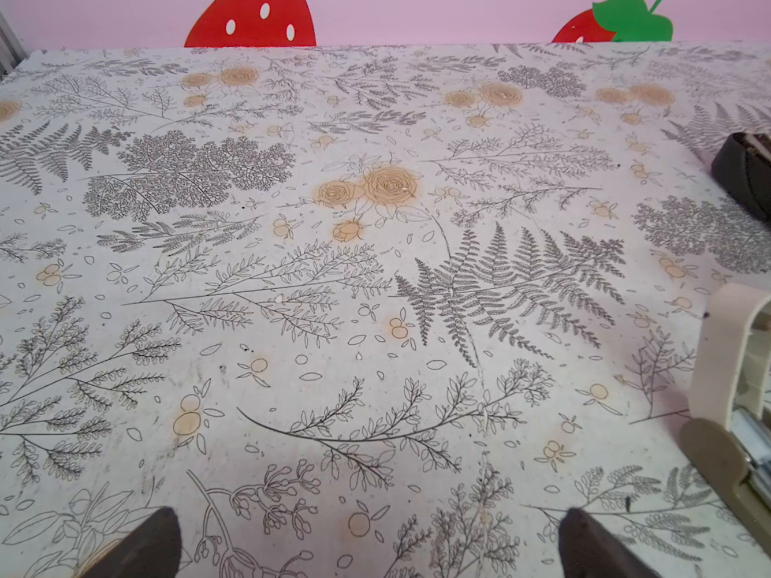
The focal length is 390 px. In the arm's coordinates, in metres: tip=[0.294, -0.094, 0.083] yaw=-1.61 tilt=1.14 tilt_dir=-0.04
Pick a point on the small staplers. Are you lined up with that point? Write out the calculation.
Small staplers: pixel (758, 459)
Going straight down, the gripper lands at: (370, 573)
Gap right in the picture ≈ 0.161 m
Gap up in the picture ≈ 0.033 m
Picture right, in the arm's axes = (cos(yaw), sin(yaw)) = (cos(-1.61), sin(-1.61)) = (-0.039, -0.999)
Picture up, in the arm's axes = (-sin(yaw), cos(yaw)) = (0.999, -0.039)
Move = gap right × picture right + gap up × picture up = 0.161 × (-0.039, -0.999) + 0.033 × (0.999, -0.039) = (0.027, -0.162) m
Target = tip + move = (0.294, -0.094) + (0.027, -0.162) = (0.321, -0.256) m
Distance to move = √(0.027² + (-0.162)²) = 0.164 m
Lined up (within 0.02 m)? 0.164 ≥ 0.02, so no
